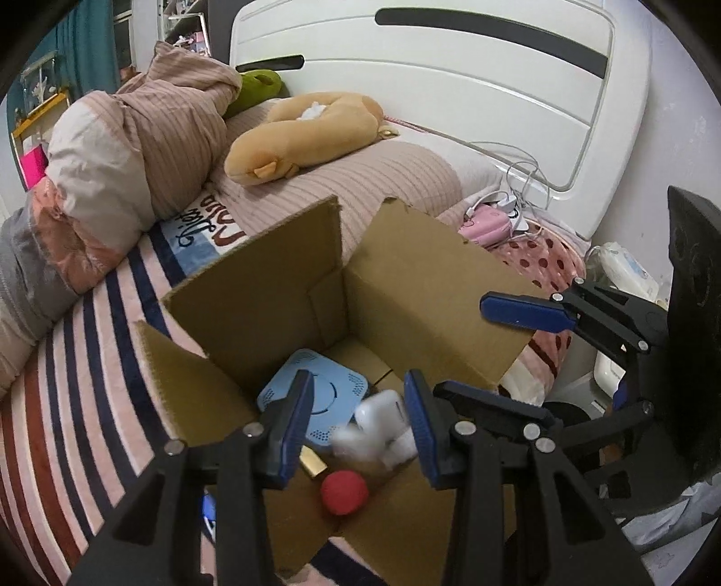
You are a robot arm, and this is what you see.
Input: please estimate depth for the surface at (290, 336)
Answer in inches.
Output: Around 9.3 inches
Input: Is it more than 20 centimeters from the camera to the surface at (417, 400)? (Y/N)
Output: N
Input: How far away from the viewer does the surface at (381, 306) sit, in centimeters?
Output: Around 21.8 centimeters
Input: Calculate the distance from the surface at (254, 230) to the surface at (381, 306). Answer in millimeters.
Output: Around 293 millimeters
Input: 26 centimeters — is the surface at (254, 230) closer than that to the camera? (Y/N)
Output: N
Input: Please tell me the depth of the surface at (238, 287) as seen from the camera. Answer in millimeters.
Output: Around 161 millimeters
